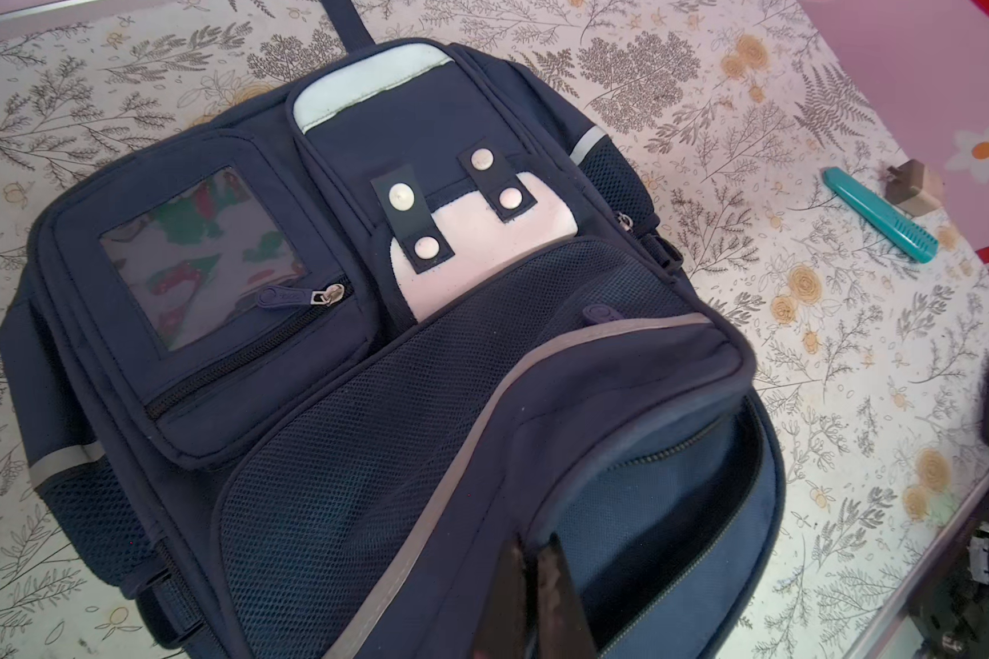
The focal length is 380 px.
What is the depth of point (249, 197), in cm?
23.5
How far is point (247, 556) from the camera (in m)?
0.158
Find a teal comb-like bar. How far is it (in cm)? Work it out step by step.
Position in the image: (912, 238)
Edges: (822, 172), (934, 256)
Size in pixels = √((934 − 822)² + (256 − 172)²) = 140 px
Real size ≈ 14.7 cm
Depth = focal length × real size / size in pixels = 380 × 14.7 / 140 = 39.9 cm
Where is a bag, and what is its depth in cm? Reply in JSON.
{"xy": [379, 377], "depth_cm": 19.1}
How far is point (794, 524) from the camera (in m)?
0.325
